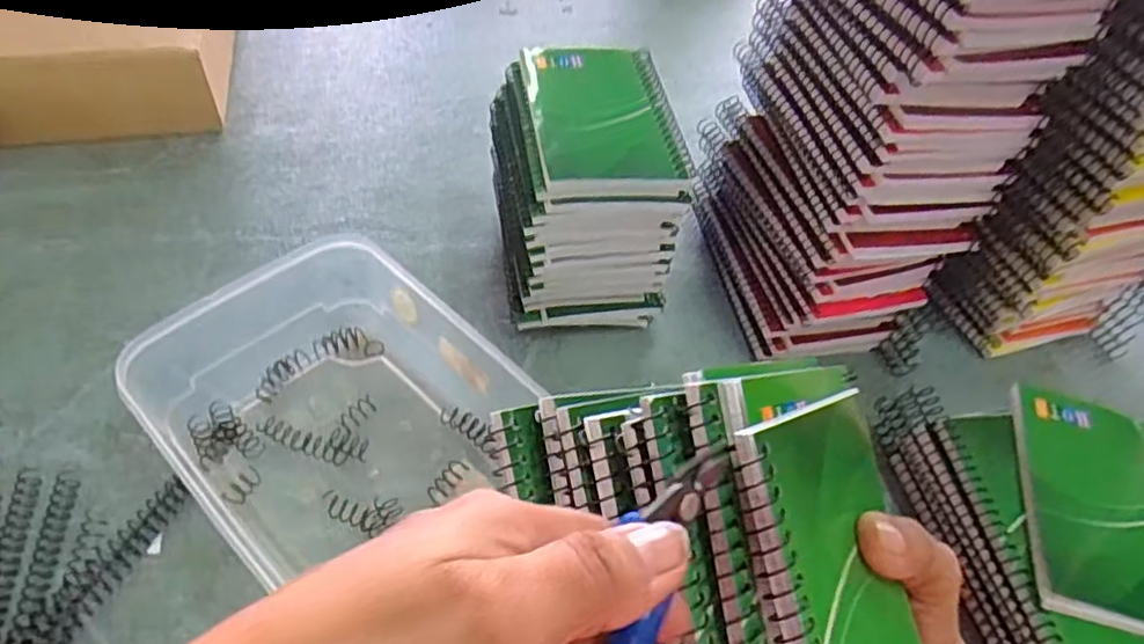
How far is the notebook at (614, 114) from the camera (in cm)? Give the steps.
Endpoints: (532, 128), (679, 128)
Physical size ≈ 9.0 cm
Apparent size = 679 − 532 = 147 px
Focal length ≈ 760 px
Distance = focal length × physical size ÷ apparent size = 760 × 9.0 ÷ 147 = 46.5 cm
